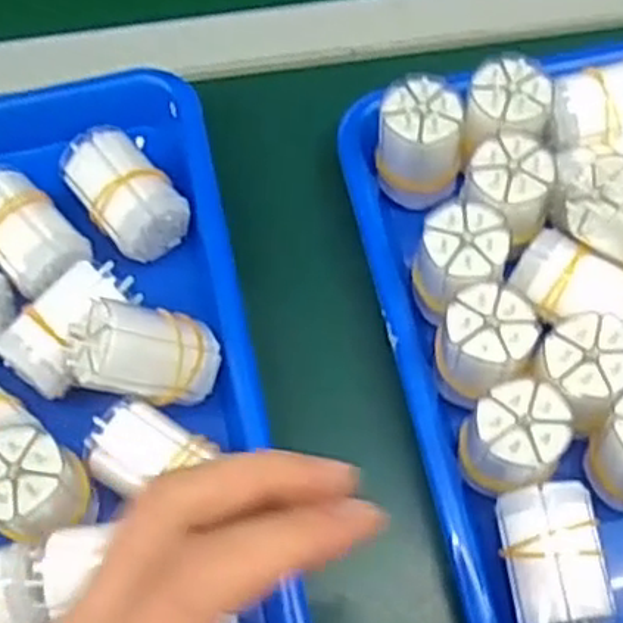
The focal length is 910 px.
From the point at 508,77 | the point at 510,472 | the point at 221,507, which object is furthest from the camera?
the point at 508,77

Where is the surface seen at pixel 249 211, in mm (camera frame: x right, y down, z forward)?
(-33, -54, 500)

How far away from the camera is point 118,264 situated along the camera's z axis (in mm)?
436

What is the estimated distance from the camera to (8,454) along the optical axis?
35.9 centimetres

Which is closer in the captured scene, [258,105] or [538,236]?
[538,236]

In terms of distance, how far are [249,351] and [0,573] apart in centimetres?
14.0

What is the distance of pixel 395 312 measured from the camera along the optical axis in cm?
41.8

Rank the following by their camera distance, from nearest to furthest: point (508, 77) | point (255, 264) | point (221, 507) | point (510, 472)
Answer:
point (221, 507)
point (510, 472)
point (508, 77)
point (255, 264)

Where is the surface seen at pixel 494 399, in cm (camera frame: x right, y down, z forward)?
(7.3, 3.6, 36.2)

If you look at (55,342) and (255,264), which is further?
(255,264)

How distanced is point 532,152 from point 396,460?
0.505ft

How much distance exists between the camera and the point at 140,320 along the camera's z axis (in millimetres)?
387

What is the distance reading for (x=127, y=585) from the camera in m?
0.219

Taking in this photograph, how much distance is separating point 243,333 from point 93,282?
7.2 cm

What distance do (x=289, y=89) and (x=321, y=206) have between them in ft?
0.240

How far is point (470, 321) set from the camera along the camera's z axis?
14.81 inches

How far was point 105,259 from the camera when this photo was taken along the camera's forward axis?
0.441m

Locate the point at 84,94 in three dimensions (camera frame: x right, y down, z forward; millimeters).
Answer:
(-118, -112, 484)

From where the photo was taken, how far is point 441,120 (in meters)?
0.420

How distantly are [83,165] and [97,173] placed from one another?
0.011 metres

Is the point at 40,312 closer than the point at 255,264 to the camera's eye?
Yes

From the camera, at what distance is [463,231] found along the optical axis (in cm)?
39.4

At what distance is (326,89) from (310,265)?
111 millimetres
